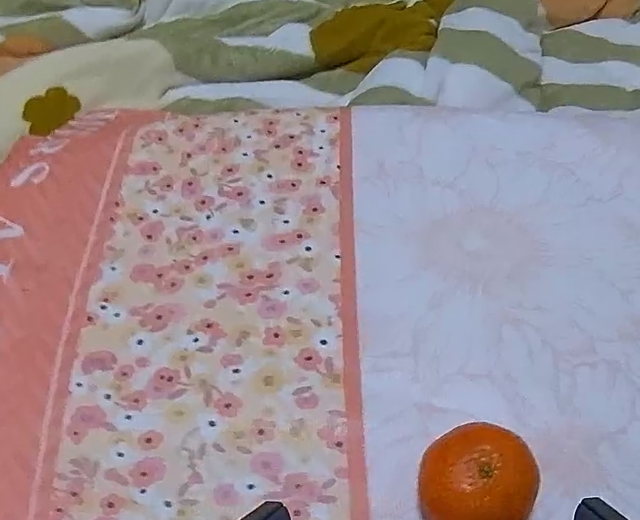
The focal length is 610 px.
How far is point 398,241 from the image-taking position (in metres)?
0.245

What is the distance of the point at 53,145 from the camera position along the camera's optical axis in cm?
30.1

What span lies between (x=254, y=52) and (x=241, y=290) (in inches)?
19.94

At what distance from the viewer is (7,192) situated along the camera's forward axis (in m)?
0.270

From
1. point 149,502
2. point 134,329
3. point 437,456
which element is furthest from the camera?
point 134,329

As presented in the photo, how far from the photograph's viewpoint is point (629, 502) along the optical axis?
167mm

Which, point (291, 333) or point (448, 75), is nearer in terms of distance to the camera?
point (291, 333)

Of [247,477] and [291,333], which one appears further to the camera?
[291,333]

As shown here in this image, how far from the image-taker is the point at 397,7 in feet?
2.355

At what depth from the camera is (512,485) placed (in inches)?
5.93

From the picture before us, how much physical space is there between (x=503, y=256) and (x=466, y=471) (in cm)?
10.9

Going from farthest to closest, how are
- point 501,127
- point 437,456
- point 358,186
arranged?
point 501,127
point 358,186
point 437,456

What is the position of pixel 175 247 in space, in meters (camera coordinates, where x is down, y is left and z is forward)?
(-0.007, 0.061, 0.250)

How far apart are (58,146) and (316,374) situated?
0.195 meters

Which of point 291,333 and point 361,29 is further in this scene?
point 361,29

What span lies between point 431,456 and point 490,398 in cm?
4.6

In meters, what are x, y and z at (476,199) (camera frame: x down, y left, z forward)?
(-0.028, -0.067, 0.260)

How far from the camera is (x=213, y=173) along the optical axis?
0.911 ft

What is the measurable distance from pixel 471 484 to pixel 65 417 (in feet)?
0.471

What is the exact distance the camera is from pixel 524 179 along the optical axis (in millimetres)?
267

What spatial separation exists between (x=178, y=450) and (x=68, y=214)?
131mm

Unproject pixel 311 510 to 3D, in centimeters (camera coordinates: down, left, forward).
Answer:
(7.6, 0.4, 17.6)

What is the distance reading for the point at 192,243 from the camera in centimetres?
25.1
